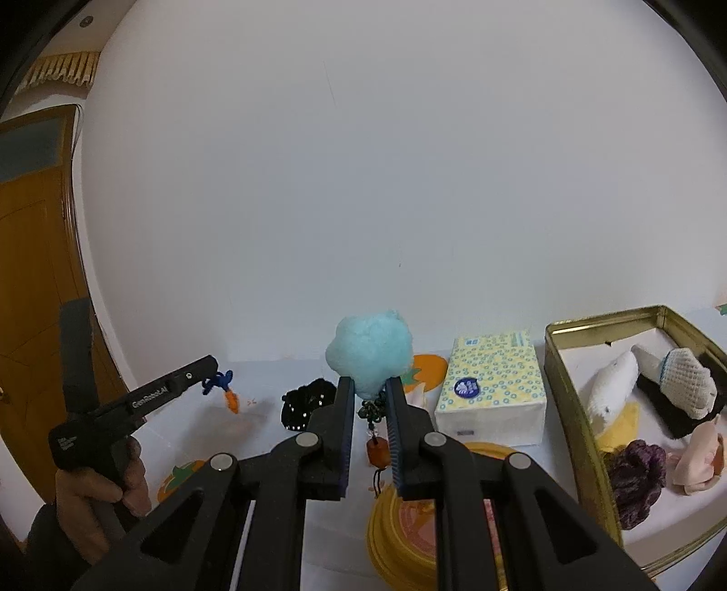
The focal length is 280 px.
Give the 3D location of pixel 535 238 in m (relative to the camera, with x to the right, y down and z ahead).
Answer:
(0.202, -0.087, 0.282)

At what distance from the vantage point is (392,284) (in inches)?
14.44

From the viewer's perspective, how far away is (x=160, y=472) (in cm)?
23.4

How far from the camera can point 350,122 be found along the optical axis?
0.293 m

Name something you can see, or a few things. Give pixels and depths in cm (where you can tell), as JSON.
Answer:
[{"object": "fluffy light-blue pompom", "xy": [370, 353], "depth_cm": 11.7}, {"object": "black beaded scrunchie", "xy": [302, 405], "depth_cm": 28.0}, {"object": "purple scrunchie", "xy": [636, 478]}, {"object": "wooden door", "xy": [32, 282]}, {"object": "orange bead", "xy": [378, 453]}, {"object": "yellow round lid", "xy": [409, 532]}]

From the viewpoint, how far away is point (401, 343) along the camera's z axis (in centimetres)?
12.0

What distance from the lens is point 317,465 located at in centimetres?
7.5

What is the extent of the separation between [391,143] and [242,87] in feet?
0.882

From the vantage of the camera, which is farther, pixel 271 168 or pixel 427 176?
pixel 271 168

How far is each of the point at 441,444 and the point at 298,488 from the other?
4.5cm

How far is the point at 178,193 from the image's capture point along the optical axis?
1.384 feet

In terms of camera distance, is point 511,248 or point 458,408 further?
point 511,248

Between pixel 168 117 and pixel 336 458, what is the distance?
639 millimetres

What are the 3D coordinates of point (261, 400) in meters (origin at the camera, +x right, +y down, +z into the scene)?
(-0.154, 0.130, 0.378)

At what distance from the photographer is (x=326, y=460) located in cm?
7.7

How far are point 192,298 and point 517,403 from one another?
23.46 inches

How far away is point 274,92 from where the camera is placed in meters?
0.296

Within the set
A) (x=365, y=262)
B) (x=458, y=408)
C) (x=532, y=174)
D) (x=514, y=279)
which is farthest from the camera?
(x=365, y=262)
